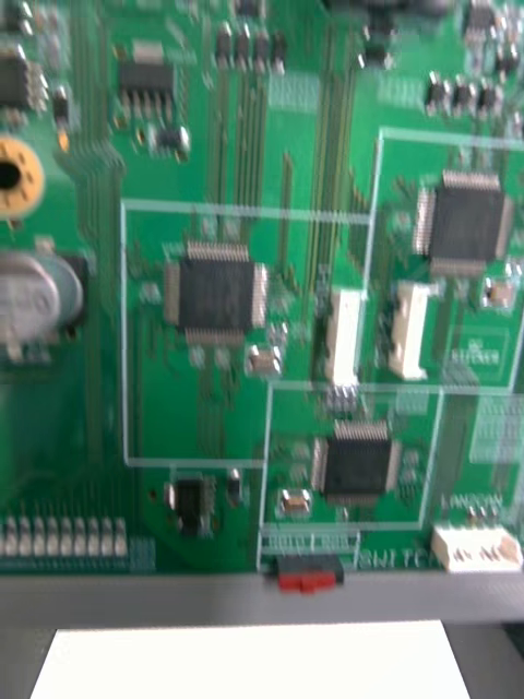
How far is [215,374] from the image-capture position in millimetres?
61

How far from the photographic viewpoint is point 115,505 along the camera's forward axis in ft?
0.210

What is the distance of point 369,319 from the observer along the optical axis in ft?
0.199

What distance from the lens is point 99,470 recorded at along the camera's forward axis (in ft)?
0.205

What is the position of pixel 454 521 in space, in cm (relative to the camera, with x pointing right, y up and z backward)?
(3.3, -2.8, -7.0)

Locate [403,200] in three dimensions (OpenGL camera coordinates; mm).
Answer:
(20, 20, -57)

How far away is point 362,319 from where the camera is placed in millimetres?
61

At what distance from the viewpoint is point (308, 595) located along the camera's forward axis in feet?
0.233

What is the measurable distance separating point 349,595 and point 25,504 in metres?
0.054

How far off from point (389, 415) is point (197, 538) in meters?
0.035

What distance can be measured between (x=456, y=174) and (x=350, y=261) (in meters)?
0.018

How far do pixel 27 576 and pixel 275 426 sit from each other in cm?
4.5

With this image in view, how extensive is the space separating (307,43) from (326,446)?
5.4 centimetres

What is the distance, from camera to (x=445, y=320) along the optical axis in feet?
0.202

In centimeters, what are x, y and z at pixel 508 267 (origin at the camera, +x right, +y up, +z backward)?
(3.6, 1.2, -6.0)

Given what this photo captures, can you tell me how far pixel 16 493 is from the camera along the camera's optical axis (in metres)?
0.062

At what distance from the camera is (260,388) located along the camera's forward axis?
6.2 cm
